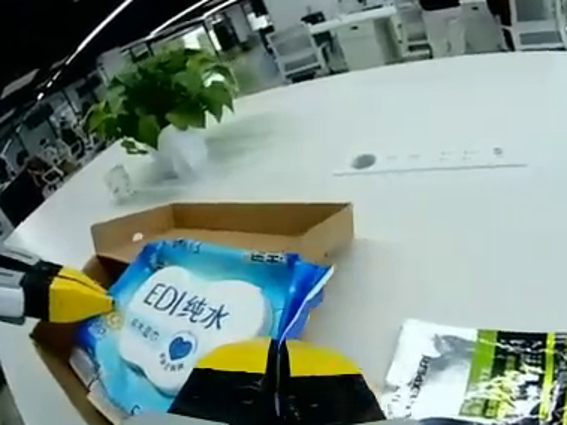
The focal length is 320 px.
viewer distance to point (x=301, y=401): 6.9 cm
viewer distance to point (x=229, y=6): 493.9 cm
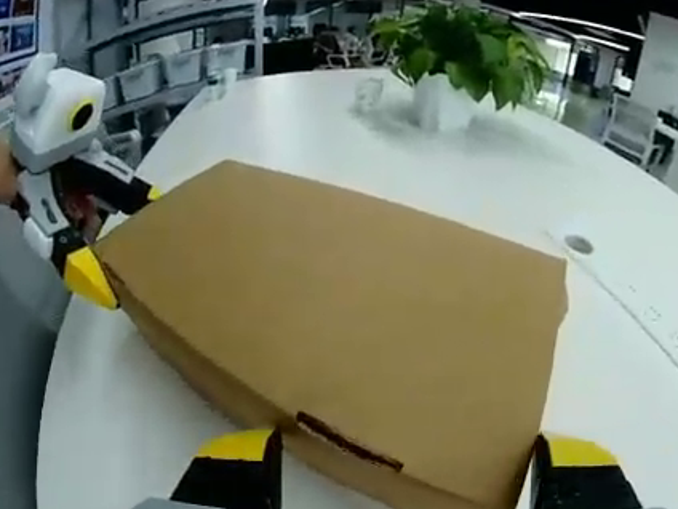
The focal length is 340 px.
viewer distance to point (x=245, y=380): 11.4 cm
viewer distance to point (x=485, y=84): 54.8 cm
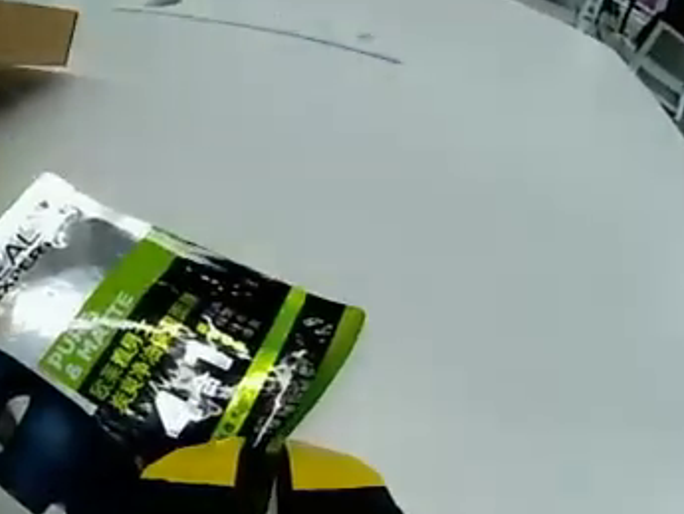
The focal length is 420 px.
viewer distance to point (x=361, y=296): 16.5 cm
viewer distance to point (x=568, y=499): 12.5 cm
